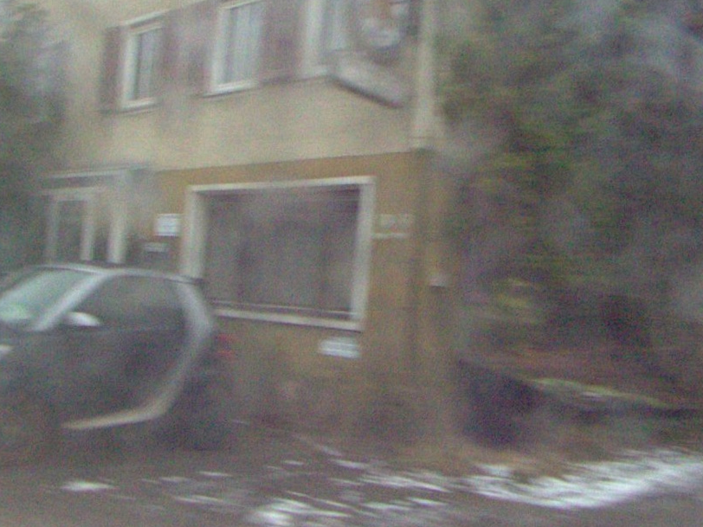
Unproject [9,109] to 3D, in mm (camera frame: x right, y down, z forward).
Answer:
(-4852, -2093, 12415)

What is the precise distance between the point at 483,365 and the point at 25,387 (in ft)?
15.2

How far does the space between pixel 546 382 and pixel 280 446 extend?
2.80m

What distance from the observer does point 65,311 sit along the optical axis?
655 cm

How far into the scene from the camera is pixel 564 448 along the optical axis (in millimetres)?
8076

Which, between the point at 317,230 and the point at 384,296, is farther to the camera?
the point at 317,230

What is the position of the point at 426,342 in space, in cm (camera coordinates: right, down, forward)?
(77, 78, 870)

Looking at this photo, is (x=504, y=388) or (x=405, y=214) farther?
(x=504, y=388)

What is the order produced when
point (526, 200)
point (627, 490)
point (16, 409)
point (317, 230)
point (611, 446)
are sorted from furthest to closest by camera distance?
point (317, 230) > point (526, 200) > point (611, 446) > point (627, 490) > point (16, 409)

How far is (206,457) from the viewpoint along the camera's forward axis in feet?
23.9

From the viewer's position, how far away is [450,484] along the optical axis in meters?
7.02

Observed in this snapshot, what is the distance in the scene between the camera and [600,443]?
26.7 ft

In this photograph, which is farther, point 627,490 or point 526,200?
point 526,200

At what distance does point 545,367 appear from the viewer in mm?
9513

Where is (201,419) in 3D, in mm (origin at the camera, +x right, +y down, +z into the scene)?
(-1336, 1333, 7529)

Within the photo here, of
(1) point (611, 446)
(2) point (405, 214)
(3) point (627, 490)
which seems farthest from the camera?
(2) point (405, 214)

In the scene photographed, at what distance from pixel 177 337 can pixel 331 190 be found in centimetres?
315

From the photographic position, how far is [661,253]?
10961 mm

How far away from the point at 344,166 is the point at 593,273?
11.2 ft

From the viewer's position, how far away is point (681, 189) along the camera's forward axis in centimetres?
1130

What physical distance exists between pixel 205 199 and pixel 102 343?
485 centimetres

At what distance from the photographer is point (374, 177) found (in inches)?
364

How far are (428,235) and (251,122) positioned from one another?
323 cm
